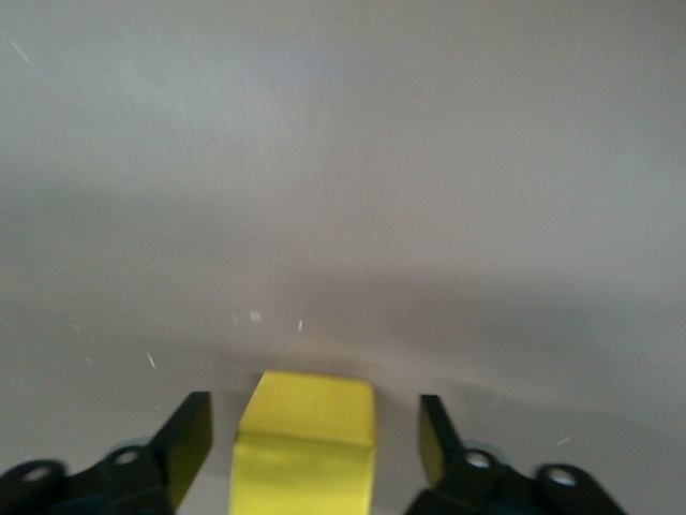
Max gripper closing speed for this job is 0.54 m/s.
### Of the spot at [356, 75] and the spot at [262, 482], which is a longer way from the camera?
Probably the spot at [356, 75].

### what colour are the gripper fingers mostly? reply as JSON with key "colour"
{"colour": "black"}

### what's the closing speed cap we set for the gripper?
The gripper closing speed is capped at 0.54 m/s.

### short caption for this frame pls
Block between open gripper fingers

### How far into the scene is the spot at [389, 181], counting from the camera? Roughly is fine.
Depth: 18cm.

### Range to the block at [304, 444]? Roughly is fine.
14cm from the camera.

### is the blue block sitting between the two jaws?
It's yellow, not blue.

